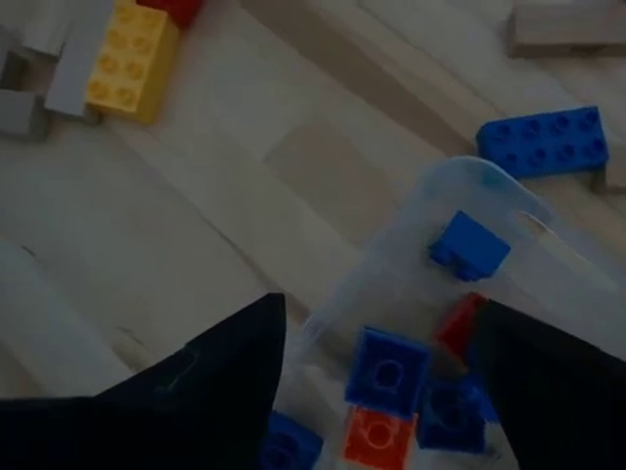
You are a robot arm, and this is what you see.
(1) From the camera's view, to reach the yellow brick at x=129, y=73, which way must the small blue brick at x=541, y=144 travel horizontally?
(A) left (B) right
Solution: (A) left
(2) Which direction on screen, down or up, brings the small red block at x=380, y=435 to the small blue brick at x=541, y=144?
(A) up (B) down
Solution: (A) up
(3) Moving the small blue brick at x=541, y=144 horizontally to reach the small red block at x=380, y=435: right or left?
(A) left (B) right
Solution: (A) left
